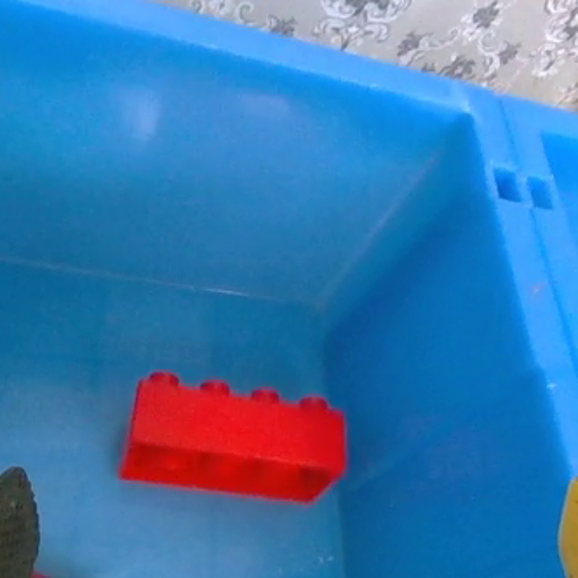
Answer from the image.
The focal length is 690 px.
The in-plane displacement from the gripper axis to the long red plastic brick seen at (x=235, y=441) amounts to 16 mm to the left and 62 mm down.
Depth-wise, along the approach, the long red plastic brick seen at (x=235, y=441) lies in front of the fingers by 87 mm.
